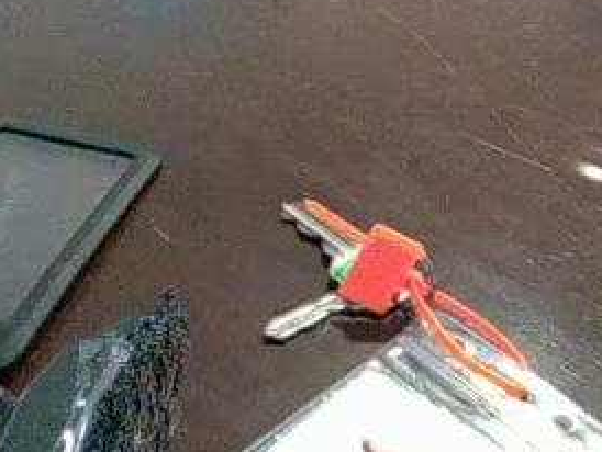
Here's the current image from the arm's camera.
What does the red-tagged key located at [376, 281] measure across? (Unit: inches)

It measures about 0.7in.

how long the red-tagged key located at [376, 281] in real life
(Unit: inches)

Around 1.0in, longest side.

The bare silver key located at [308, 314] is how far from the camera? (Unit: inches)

Roughly 9.9in from the viewpoint.

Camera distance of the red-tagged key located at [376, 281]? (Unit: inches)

Estimated at 10.0in.

